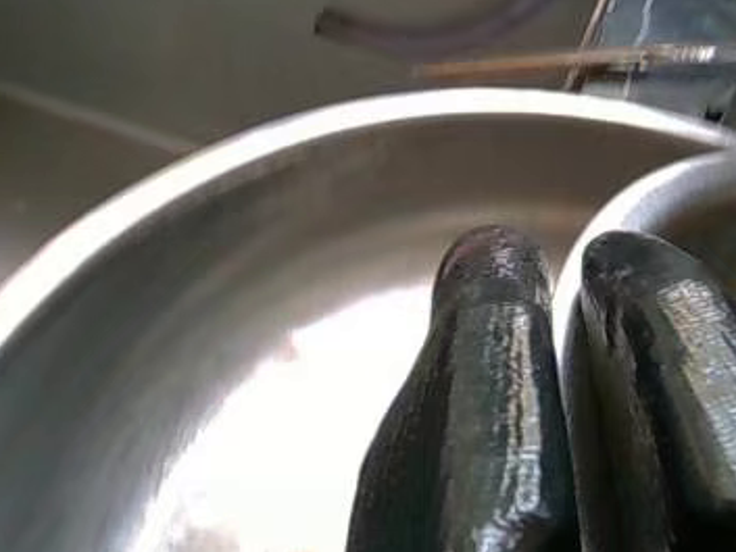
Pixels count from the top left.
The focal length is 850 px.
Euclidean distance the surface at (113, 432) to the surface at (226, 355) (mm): 23
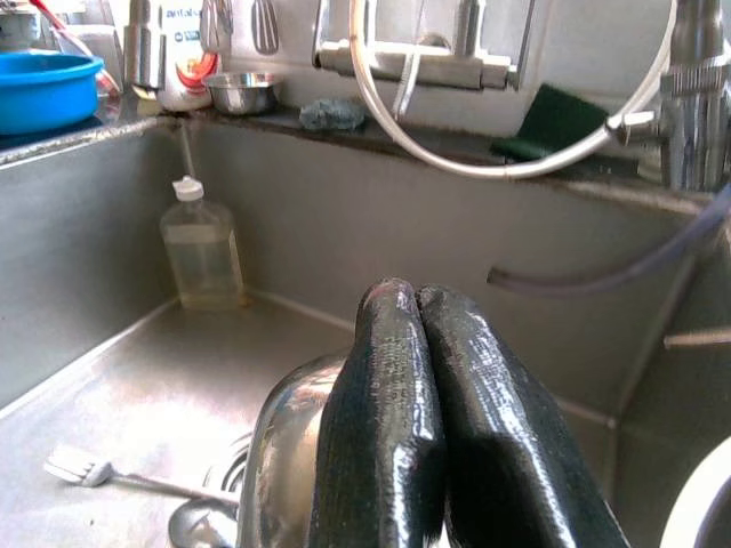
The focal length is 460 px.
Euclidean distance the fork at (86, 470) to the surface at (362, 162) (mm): 363
